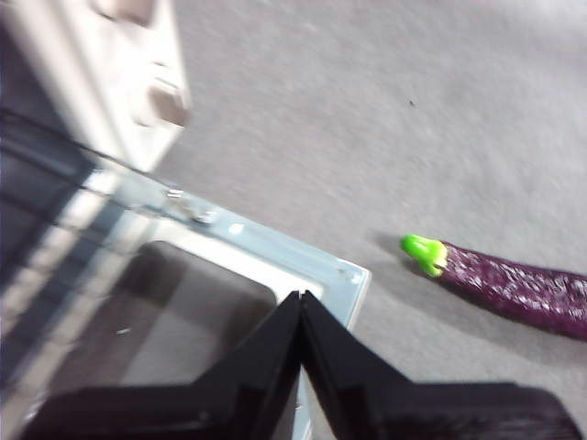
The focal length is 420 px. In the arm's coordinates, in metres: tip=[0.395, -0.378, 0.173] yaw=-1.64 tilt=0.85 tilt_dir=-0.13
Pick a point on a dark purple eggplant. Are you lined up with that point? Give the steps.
Dark purple eggplant: pixel (523, 287)
Going straight down, the gripper lands at: (285, 384)
Gap right in the image ≈ 0.154 m
Gap up in the image ≈ 0.057 m
Image right, in the arm's axes = (cos(yaw), sin(yaw)) = (cos(-1.64), sin(-1.64)) = (-0.069, -0.998)
Image up, in the arm's axes = (-sin(yaw), cos(yaw)) = (0.998, -0.069)
Move = gap right × image right + gap up × image up = 0.154 × (-0.069, -0.998) + 0.057 × (0.998, -0.069) = (0.046, -0.158) m
Goal = tip + move = (0.395, -0.378) + (0.046, -0.158) = (0.441, -0.536) m
Distance to move = √(0.046² + (-0.158)²) = 0.165 m
Lined up (within 0.02 m)? 0.165 ≥ 0.02, so no
